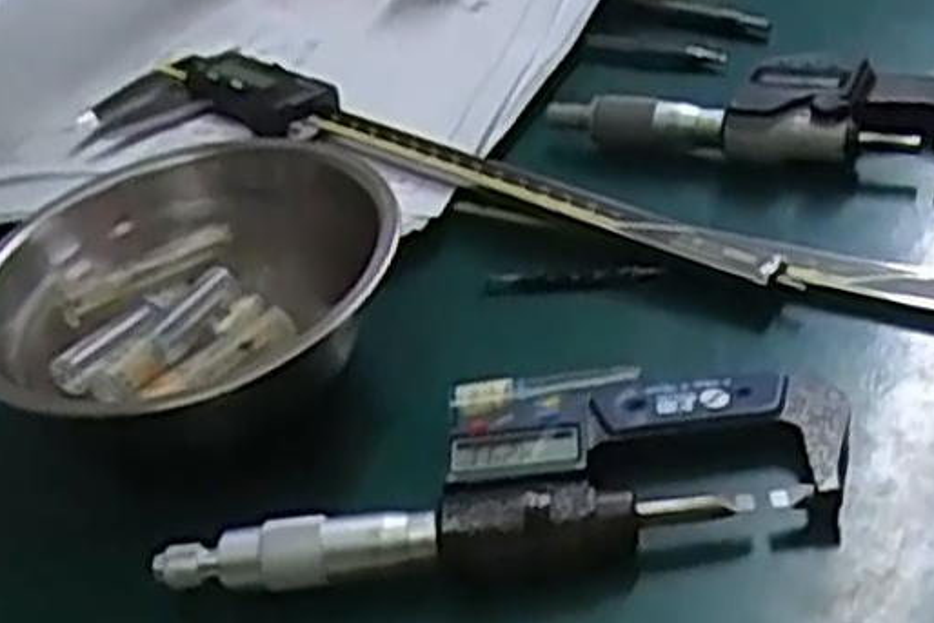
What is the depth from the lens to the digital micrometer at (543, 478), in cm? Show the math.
Edges: (156, 557), (842, 499)
Real span across the line of sight ≈ 18.6 cm
Apparent span = sqrt((842 - 156)^2 + (557 - 499)^2) = 688 px
Focal length ≈ 1290 px
Depth = focal length * real span / apparent span = 1290 * 18.6 / 688 = 34.9 cm
